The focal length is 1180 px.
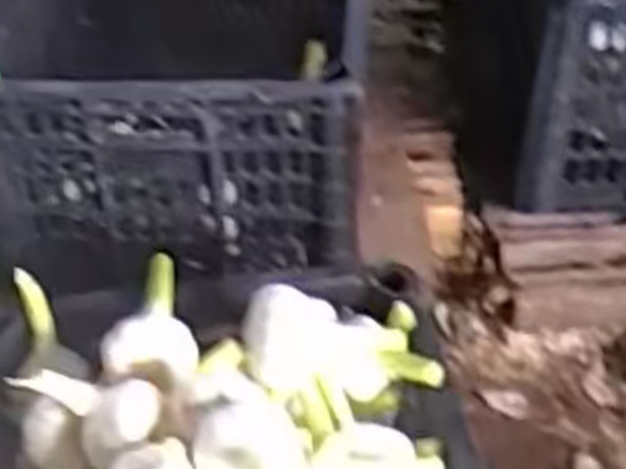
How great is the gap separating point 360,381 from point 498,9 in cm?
60.3

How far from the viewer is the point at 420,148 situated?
1.073m

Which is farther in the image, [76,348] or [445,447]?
[76,348]

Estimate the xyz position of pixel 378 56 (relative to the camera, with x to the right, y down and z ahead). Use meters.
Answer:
(0.061, -0.167, 1.117)

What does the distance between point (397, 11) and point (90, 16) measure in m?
0.311

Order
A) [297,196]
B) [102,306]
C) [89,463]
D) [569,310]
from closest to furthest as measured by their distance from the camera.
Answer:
[89,463] < [102,306] < [297,196] < [569,310]

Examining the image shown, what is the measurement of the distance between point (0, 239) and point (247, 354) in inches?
10.93

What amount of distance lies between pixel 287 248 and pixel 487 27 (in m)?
0.472

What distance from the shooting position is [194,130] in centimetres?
79.7

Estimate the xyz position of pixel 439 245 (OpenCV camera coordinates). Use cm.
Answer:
(10.9, 0.9, 104.4)

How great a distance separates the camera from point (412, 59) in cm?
112.5

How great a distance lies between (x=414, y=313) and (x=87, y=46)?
49.9 centimetres

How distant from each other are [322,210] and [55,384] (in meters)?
0.271

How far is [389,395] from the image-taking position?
0.740m

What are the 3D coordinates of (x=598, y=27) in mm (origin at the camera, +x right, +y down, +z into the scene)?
(211, -154, 895)

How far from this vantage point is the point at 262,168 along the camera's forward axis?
0.826 m

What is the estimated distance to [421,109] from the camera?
1.085 m

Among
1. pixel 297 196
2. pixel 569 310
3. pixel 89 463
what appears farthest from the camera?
pixel 569 310

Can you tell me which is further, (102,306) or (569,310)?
(569,310)

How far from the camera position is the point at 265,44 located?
3.651ft

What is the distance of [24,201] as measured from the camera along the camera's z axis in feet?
2.821

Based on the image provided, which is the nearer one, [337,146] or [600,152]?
[337,146]

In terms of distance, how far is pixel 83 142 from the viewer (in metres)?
0.815
